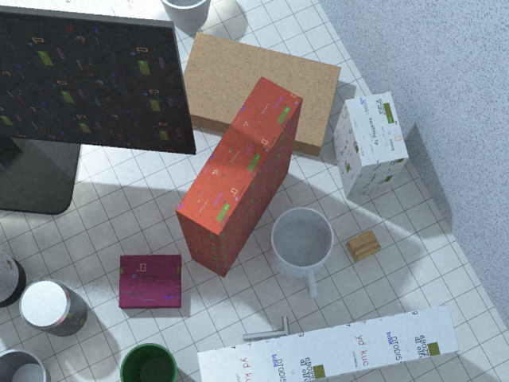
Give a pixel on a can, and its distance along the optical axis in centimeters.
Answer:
[52, 308], 96.6 centimeters

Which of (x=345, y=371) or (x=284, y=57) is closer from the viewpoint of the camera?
(x=345, y=371)

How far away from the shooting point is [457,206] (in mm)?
1060

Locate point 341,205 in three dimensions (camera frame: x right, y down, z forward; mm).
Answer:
(132, 22, 1136)

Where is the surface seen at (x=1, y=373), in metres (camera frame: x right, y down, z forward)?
(-0.344, 0.249, 1.023)

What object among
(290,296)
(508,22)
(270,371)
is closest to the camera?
(508,22)

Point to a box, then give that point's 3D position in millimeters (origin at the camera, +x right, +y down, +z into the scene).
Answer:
[150,282], at (-148, 130, 1070)

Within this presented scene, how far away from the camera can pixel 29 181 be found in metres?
1.127

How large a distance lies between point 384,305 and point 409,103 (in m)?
0.295

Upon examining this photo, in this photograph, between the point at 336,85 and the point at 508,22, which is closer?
the point at 508,22

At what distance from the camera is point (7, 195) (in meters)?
1.121

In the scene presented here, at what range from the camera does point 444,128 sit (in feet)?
3.234

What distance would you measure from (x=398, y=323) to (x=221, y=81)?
463 millimetres

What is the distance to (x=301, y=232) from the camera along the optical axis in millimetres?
1119

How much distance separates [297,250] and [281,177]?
4.47 inches

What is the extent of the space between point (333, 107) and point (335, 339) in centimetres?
42.9

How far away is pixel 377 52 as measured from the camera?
1.086 meters

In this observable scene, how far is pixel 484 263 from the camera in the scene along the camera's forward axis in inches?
41.76

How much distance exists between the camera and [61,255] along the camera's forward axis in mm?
1108
